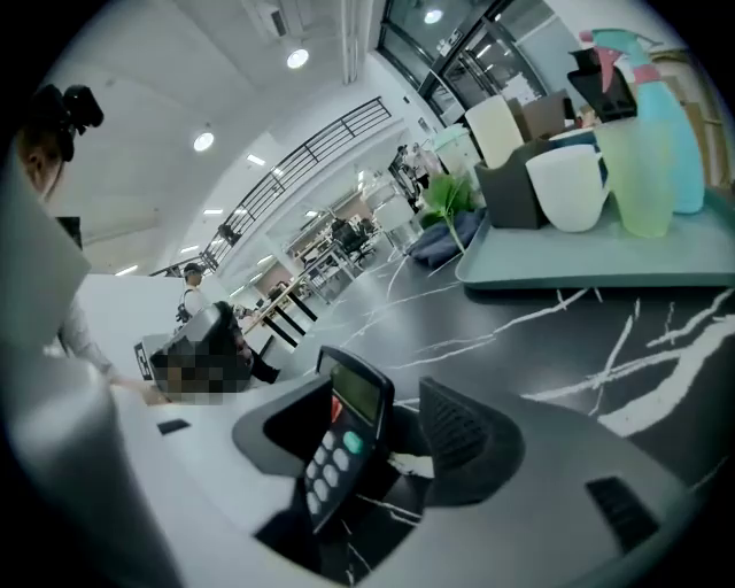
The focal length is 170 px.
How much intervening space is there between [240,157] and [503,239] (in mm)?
5650

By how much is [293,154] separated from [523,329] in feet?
17.45

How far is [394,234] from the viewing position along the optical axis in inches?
14.98

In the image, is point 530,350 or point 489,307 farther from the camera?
point 489,307

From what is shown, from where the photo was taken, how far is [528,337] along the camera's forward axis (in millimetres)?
96

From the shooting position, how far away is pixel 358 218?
4.62 m

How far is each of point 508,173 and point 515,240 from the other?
0.279 feet

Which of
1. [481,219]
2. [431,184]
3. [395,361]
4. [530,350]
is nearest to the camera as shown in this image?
[530,350]

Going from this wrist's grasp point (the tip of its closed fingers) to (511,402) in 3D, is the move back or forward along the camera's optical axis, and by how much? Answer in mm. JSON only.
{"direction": "back", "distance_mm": 32}

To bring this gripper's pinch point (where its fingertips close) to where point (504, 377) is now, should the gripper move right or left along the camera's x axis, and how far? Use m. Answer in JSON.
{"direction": "right", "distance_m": 0.093}

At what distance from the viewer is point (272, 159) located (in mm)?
3469

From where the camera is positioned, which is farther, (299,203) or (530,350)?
(299,203)

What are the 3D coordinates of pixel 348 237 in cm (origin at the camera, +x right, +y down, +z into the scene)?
(-51.3, -120.8, 367.3)

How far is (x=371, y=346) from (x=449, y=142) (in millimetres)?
403

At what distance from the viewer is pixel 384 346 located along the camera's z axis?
0.20 m

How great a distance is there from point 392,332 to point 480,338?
10.5cm

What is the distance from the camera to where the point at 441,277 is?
232 mm

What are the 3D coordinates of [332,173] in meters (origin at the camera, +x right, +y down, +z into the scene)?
(-0.967, -2.898, 3.707)

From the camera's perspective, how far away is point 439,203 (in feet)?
1.11

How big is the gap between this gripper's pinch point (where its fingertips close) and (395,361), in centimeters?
7.0

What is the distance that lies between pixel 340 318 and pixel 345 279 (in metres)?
3.07

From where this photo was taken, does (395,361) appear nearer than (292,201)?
Yes

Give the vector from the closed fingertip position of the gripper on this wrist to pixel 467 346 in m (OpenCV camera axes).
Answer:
(0.085, -0.009, 0.021)

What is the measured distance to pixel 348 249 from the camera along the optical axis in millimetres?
3732

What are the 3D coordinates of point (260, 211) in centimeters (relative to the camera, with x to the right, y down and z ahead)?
(-304.5, -219.1, 399.2)

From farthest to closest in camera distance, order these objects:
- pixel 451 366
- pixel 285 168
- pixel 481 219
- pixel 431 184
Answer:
pixel 285 168 → pixel 431 184 → pixel 481 219 → pixel 451 366

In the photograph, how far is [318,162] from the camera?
141.70 inches
